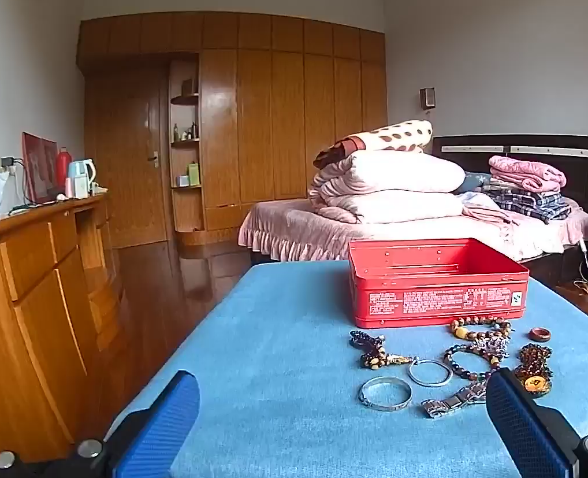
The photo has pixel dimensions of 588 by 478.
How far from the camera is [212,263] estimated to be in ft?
9.85

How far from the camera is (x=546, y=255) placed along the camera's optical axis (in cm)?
160.7

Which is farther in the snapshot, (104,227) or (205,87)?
(205,87)

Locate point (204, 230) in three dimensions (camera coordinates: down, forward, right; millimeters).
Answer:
(-99, 3624, -938)

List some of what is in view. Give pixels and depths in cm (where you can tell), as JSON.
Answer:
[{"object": "silver bangle", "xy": [385, 393]}, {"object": "brown ring", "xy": [541, 335]}, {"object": "blue cloth", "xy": [285, 454], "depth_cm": 23.4}, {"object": "metal watch", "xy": [453, 401], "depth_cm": 26.6}, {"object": "wooden sideboard", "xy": [13, 281]}, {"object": "thin silver hoop", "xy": [430, 373]}]

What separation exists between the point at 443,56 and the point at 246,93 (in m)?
2.11

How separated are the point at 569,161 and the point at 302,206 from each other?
2070 mm

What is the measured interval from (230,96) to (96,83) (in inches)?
64.90

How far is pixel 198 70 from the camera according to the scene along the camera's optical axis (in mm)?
3329

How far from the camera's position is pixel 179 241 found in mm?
3751

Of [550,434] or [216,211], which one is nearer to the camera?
[550,434]

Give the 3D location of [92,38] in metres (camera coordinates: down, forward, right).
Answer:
(-2.075, 2.785, -2.140)

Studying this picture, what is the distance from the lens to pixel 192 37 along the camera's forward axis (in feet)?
10.44

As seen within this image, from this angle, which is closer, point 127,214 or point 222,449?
point 222,449

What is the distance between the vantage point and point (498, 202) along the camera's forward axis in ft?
6.22

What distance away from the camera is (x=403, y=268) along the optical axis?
0.64 metres

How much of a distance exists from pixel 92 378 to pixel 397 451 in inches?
49.77

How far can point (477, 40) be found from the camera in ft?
8.91
